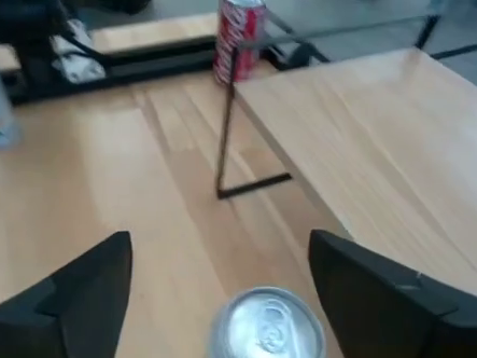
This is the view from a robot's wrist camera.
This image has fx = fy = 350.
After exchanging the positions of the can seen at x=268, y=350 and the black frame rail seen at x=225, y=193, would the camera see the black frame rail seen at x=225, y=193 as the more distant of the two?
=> no
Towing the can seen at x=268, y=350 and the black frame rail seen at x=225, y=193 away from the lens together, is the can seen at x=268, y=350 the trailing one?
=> yes
